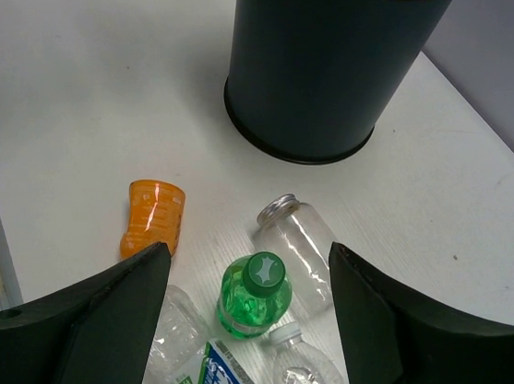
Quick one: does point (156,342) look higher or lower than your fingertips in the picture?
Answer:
Point (156,342) is lower in the picture.
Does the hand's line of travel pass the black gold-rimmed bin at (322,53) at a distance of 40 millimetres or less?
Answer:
no
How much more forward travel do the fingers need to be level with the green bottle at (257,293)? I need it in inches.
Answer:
1.5 inches in the pointing direction.
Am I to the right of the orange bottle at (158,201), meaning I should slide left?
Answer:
yes
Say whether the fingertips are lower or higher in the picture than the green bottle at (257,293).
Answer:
The fingertips are higher in the picture.
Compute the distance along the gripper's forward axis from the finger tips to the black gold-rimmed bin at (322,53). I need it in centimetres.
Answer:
25.5 centimetres forward.
